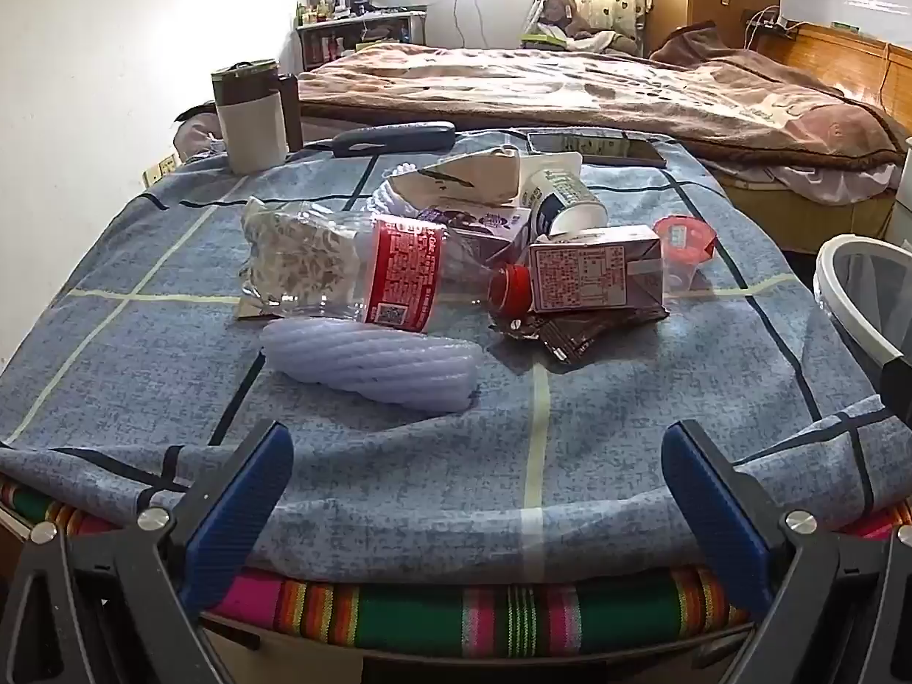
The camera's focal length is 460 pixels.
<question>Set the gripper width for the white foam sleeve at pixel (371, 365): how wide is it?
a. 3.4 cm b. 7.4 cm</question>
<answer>a.</answer>
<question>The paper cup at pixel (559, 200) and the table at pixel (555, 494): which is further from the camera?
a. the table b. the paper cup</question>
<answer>b.</answer>
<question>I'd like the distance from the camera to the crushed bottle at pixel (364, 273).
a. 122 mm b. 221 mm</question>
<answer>b.</answer>
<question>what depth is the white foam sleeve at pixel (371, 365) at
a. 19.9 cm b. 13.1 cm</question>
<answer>a.</answer>
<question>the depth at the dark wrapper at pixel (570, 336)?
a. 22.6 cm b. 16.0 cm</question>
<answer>a.</answer>
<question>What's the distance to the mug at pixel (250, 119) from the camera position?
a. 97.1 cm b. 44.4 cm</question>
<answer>b.</answer>
